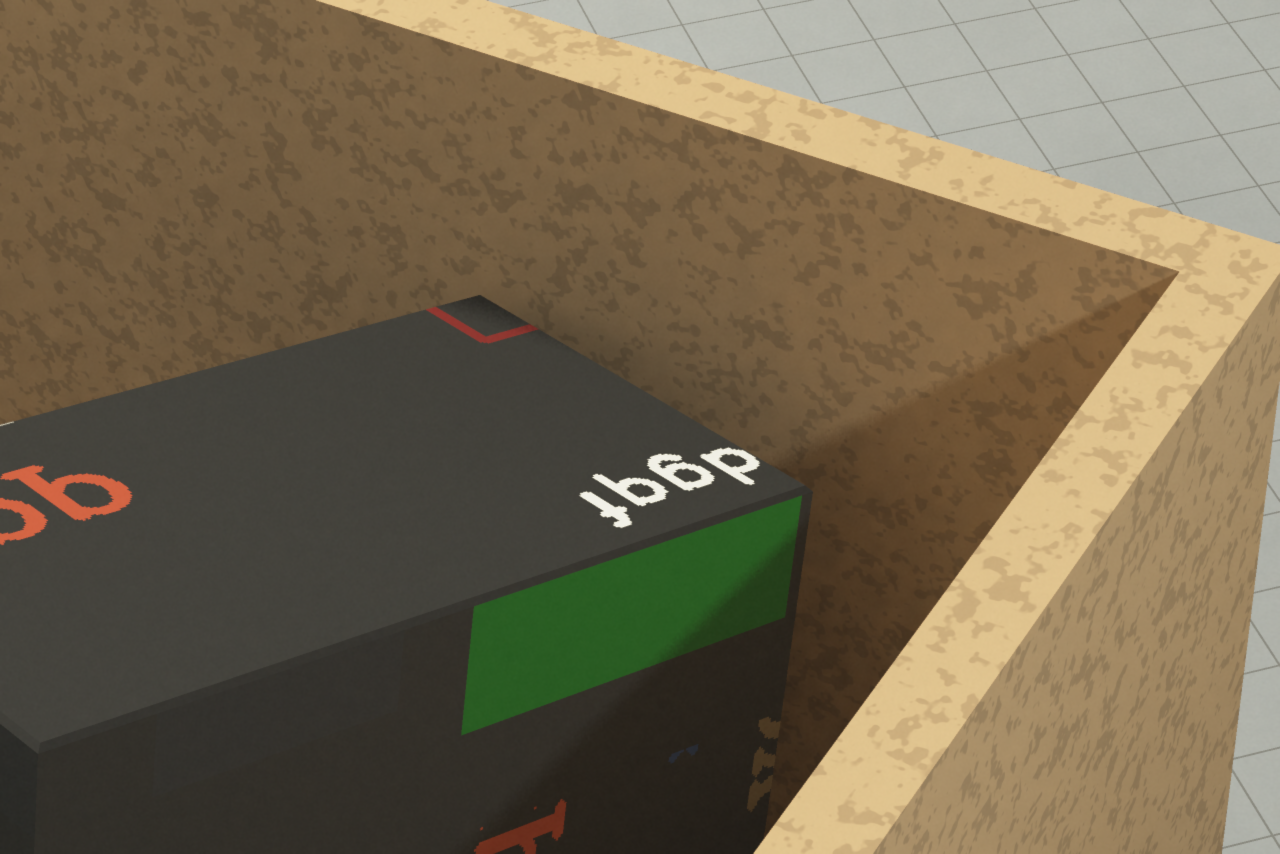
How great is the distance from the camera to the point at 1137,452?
1.502ft

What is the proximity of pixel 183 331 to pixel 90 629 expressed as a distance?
0.146 metres

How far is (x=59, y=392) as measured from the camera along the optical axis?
24.26 inches

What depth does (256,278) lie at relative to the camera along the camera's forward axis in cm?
57.6

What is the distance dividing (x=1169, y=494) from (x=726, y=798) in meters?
0.083

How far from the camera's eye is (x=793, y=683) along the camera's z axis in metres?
0.568

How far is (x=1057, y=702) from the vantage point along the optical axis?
455 millimetres

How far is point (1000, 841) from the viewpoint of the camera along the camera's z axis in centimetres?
45.1

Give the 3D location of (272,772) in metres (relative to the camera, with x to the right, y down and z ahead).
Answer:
(-0.044, 0.041, 0.455)

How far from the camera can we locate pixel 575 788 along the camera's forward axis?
49.5cm

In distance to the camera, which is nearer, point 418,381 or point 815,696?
point 418,381

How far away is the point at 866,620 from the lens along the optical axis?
55.2cm

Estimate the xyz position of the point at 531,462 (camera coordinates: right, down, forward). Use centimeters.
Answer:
(-1.4, 0.5, 50.1)

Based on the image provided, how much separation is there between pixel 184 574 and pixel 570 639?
50mm

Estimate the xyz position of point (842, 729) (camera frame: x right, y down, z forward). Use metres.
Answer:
(0.030, 0.045, 0.568)

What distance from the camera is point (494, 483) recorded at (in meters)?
0.495

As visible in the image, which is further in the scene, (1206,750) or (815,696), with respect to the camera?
(815,696)

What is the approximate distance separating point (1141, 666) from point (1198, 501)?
0.022 metres

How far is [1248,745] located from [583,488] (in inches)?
8.01
